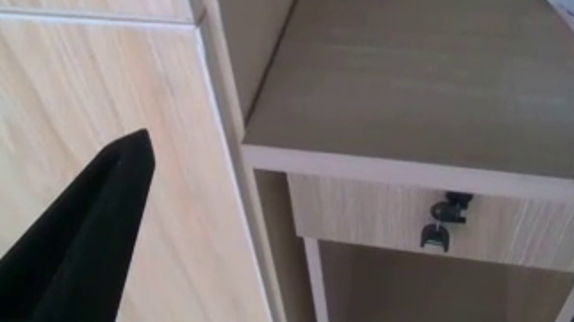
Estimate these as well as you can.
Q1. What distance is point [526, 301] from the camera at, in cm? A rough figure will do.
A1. Point [526, 301] sits about 79 centimeters away.

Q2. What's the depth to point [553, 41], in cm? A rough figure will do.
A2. Looks like 52 centimeters.

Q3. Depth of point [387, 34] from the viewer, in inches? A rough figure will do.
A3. Around 21 inches.

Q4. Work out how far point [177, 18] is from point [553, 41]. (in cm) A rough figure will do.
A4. About 34 centimeters apart.

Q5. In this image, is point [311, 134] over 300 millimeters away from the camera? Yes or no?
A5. Yes

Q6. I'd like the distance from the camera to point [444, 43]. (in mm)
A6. Roughly 528 millimeters.

